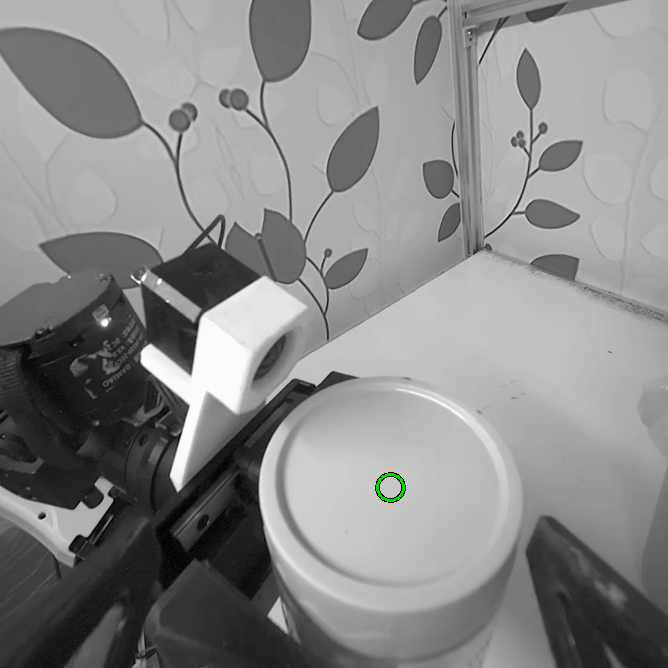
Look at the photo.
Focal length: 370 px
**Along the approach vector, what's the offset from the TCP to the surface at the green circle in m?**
0.020m

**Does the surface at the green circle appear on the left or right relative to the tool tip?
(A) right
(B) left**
A

